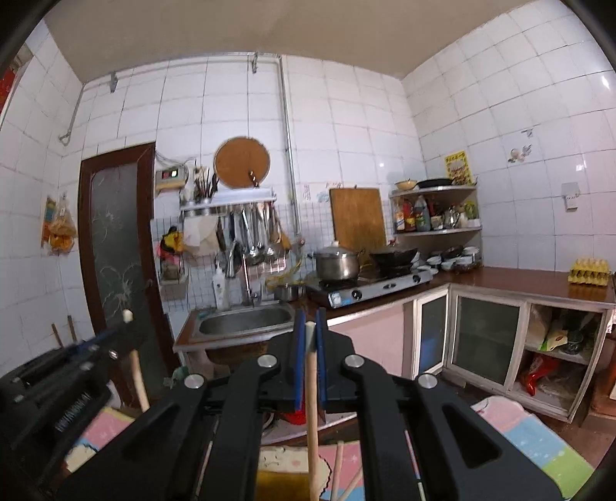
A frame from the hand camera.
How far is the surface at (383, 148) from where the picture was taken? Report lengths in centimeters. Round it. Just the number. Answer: 181
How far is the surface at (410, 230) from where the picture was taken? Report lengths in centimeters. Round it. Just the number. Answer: 174
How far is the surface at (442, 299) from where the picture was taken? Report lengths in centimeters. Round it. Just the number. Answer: 127
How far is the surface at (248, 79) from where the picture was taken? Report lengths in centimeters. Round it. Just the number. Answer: 141
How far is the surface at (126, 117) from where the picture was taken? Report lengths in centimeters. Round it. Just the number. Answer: 112
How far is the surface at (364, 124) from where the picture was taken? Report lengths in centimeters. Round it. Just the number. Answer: 174
